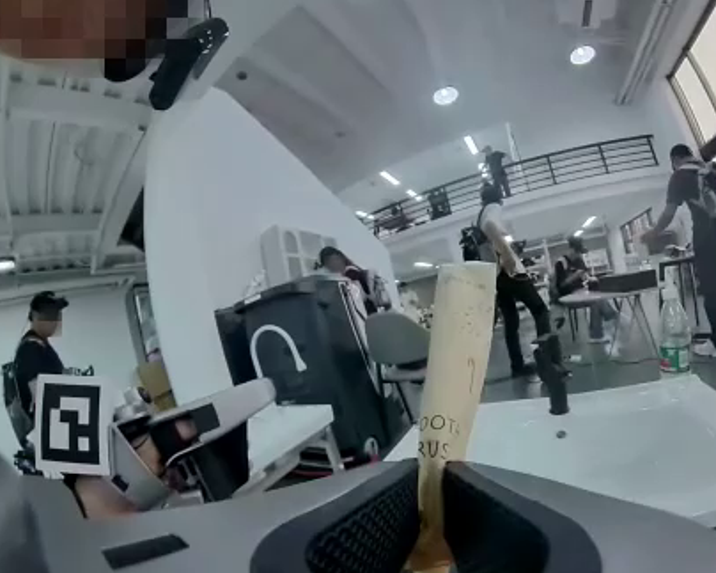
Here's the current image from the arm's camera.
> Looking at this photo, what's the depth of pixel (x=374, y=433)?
135.3 centimetres
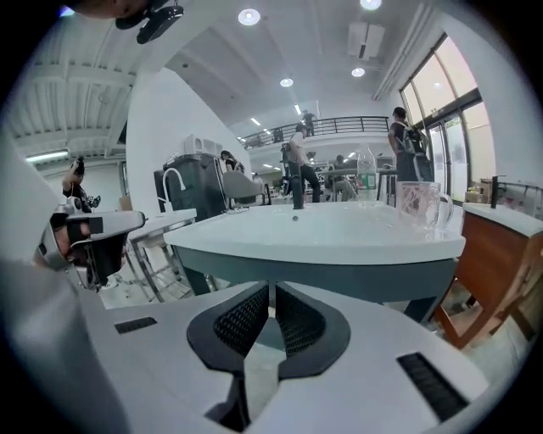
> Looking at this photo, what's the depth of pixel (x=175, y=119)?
173.4 centimetres
